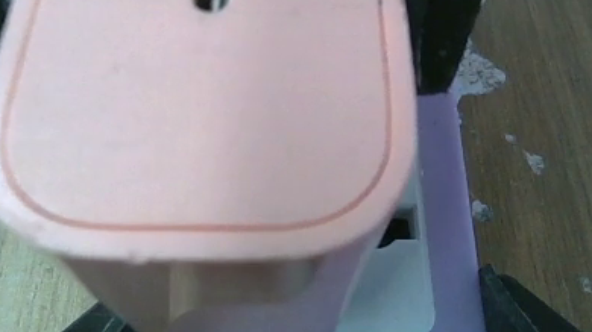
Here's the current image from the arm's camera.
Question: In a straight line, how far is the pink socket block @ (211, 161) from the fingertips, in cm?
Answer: approx. 6.8 cm

